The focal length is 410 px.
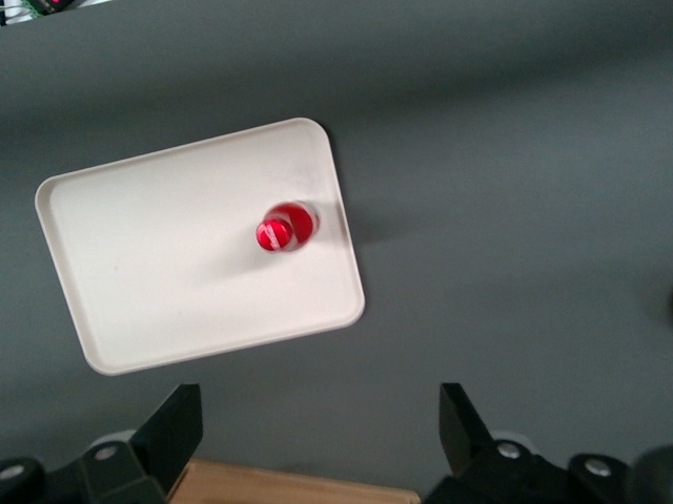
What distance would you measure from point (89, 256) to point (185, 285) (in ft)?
0.42

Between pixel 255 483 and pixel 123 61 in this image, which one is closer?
pixel 123 61

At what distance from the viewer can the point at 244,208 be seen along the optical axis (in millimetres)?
507

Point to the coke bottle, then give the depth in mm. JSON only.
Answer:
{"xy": [284, 229], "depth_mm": 331}

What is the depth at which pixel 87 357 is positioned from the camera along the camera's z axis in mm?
533

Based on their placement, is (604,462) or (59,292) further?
(59,292)

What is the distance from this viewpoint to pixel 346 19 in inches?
18.73

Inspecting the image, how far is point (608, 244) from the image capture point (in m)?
0.52

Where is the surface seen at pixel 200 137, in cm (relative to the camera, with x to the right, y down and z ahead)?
(-17.3, -14.1, 49.4)

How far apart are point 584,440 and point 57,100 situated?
81.8 cm

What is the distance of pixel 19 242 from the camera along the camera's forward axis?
51.2cm

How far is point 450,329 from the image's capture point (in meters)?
0.53

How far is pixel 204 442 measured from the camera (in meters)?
0.56

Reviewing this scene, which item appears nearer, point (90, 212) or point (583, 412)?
point (90, 212)

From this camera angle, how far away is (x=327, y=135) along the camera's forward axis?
490 mm

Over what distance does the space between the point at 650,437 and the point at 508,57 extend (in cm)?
54.7

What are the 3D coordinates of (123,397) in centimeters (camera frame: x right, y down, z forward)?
(-29.5, 19.7, 54.4)

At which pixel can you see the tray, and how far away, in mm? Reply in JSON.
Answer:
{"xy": [158, 273], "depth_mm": 518}

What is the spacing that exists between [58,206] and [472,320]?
1.802 ft
